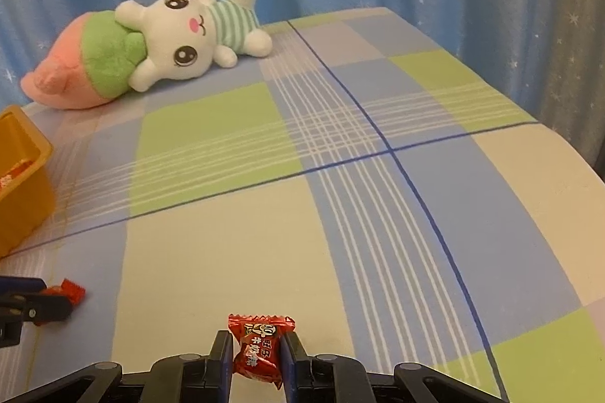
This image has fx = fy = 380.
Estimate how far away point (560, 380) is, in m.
0.147
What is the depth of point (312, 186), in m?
0.281
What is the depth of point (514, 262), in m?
0.201
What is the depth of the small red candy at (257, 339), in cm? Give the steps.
Real span: about 2.6 cm
Edge pixels: (249, 377), (263, 315)
Span in pixels = sqrt((263 - 249)^2 + (377 - 315)^2) = 64 px
Distance from the camera = focal length * real span / span in pixels = 380 * 2.6 / 64 = 15.4 cm
